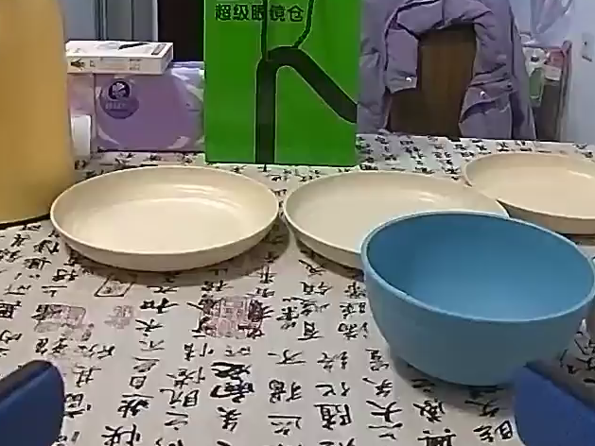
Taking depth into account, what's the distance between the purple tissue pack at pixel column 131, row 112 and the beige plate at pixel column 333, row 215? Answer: 0.303 m
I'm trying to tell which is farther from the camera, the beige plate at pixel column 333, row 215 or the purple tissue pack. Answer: the purple tissue pack
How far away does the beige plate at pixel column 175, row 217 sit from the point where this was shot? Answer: 0.659 m
